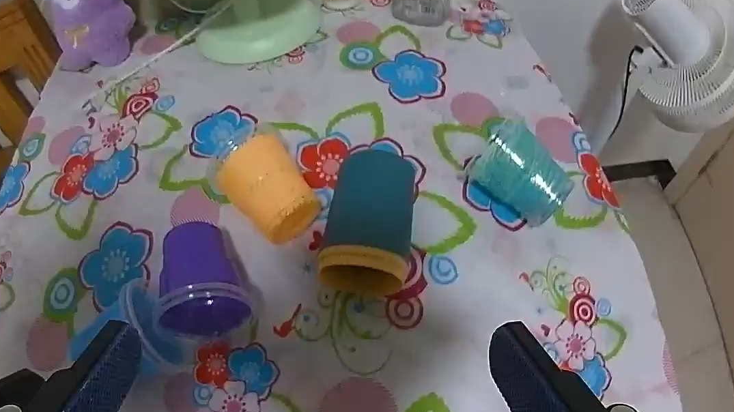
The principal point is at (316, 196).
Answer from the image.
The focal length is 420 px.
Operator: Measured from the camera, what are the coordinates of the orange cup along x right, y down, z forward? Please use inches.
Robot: (-1.6, -0.8, 12.9)
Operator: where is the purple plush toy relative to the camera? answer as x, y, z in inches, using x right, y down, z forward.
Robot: (-12.2, -10.4, 19.1)
